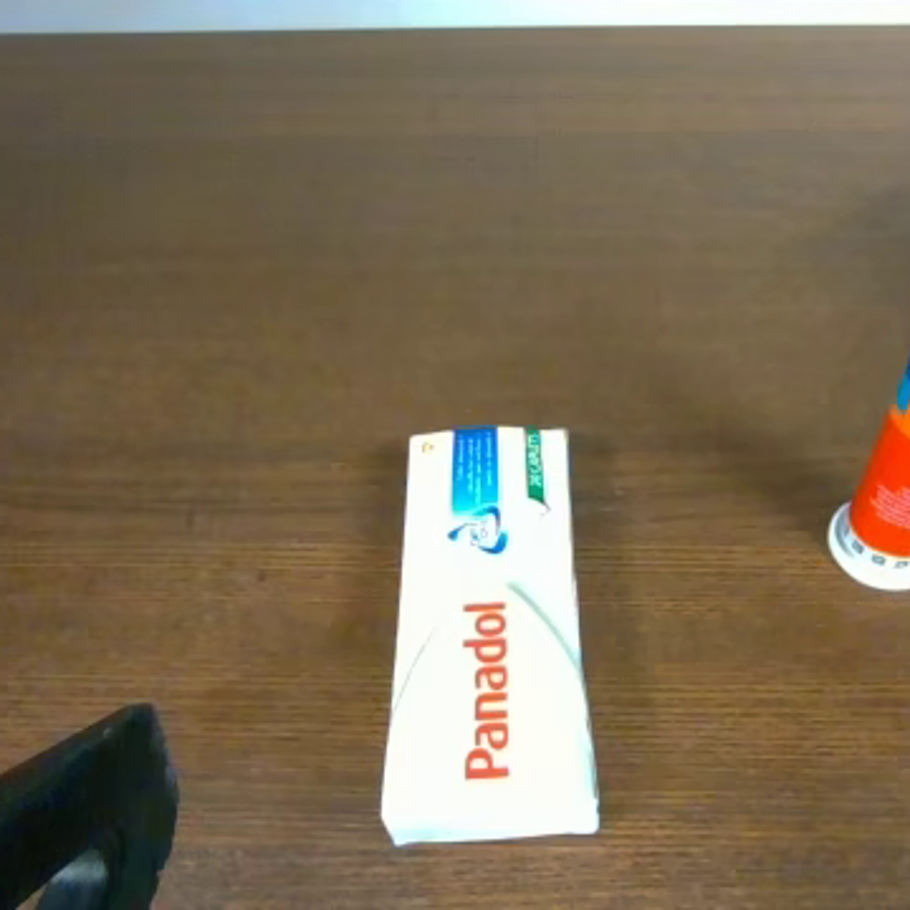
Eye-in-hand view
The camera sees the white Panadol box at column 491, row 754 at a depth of 19.9 centimeters.
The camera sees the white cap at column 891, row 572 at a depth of 25.8 centimeters.
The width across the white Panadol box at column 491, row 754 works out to 4.8 centimeters.
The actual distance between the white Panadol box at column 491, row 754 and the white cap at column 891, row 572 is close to 13.8 centimeters.
